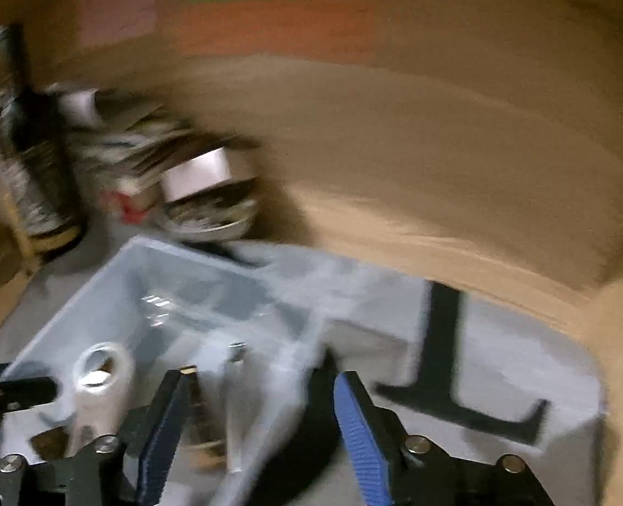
1. Which lies at the greater depth: the spot at (409, 219) or the spot at (444, 90)? Reply in plain English.
Measured from the camera, the farther of the spot at (409, 219) and the spot at (444, 90) is the spot at (409, 219).
2. the spot at (240, 231) vs the spot at (221, 475), which is further away
Reply in plain English.
Seen from the camera, of the spot at (240, 231) and the spot at (221, 475) the further one is the spot at (240, 231).
3. How far apart are the spot at (240, 231) and the spot at (79, 129) in real space, point to point? Reply in plain English.
The distance separating the spot at (240, 231) and the spot at (79, 129) is roughly 21.4 centimetres.
4. Calculate the distance from the spot at (262, 30) to the spot at (90, 115). Reply in plain English.
In the real scene, the spot at (262, 30) and the spot at (90, 115) are separated by 18.6 centimetres, point to point.
5. Distance of the spot at (90, 115) from the lens? Reply in plain English.
The depth of the spot at (90, 115) is 25.5 centimetres.
